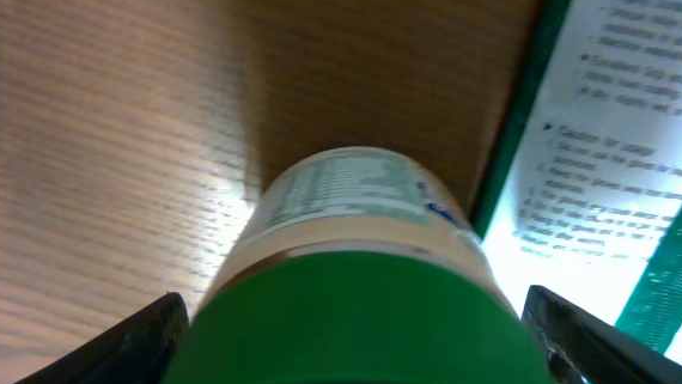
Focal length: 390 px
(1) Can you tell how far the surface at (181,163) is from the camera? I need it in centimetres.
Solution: around 12.0 cm
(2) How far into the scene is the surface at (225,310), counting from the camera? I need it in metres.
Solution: around 0.061 m
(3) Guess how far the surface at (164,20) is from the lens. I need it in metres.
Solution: around 0.104 m
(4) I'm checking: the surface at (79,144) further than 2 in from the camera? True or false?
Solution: true
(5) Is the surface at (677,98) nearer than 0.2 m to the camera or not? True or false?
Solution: true
